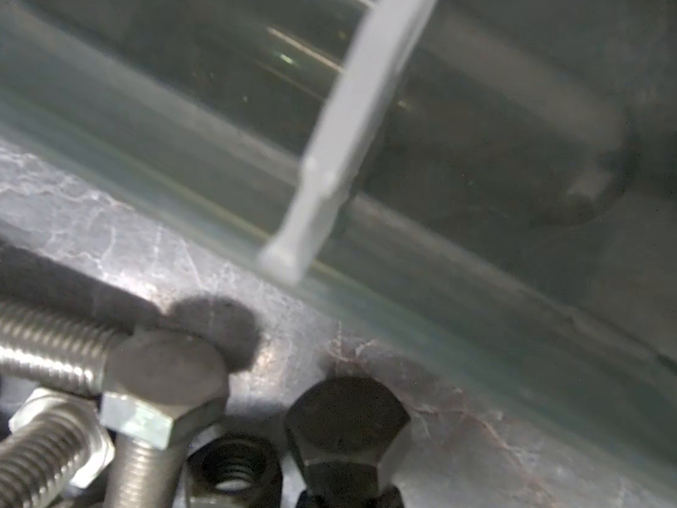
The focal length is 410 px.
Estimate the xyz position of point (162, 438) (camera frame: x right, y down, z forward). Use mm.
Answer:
(-34, 34, 80)

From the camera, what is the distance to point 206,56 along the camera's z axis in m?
0.09

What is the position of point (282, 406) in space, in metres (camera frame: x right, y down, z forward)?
(-0.014, 0.036, 0.102)

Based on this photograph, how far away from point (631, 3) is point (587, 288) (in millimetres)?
50

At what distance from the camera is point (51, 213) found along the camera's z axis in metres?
0.10

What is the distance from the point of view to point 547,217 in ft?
0.28

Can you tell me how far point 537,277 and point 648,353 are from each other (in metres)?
0.03

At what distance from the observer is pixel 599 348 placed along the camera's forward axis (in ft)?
0.29

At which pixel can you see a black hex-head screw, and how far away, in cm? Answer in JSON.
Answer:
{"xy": [345, 435], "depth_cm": 8.6}

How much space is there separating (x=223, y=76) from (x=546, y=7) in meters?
0.06

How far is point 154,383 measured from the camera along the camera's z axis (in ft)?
0.27

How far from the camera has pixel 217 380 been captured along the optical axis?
0.291 ft

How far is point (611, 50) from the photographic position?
3.06 inches

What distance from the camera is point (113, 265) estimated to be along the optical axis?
3.90 inches

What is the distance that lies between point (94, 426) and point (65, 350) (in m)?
0.02
